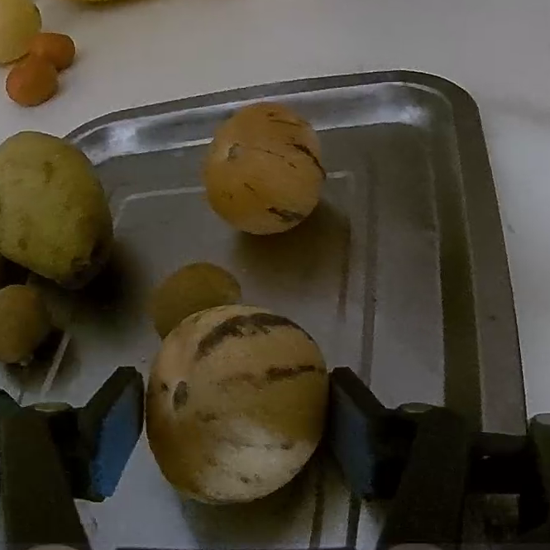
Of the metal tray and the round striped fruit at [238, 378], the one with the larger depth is the metal tray.
